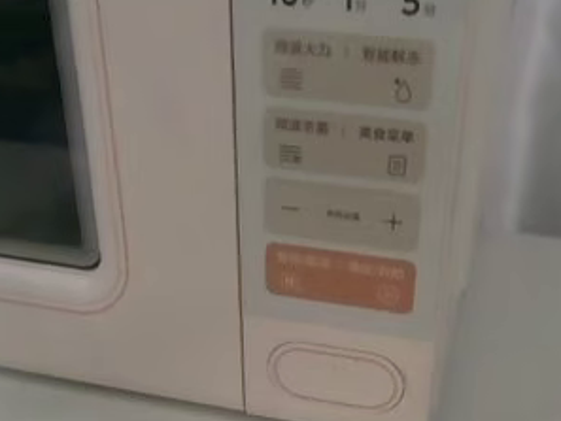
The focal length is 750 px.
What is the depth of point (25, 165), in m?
0.299
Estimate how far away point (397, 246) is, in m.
0.273
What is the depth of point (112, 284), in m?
0.313
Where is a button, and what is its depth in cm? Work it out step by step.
Location: (322, 374)
Edge pixels: (268, 365), (404, 388)
Size in pixels = sqrt((404 - 268)^2 + (388 - 365)^2) = 138 px
Real size: about 5.7 cm
Distance = focal length * real size / size in pixels = 750 * 5.7 / 138 = 31.0 cm
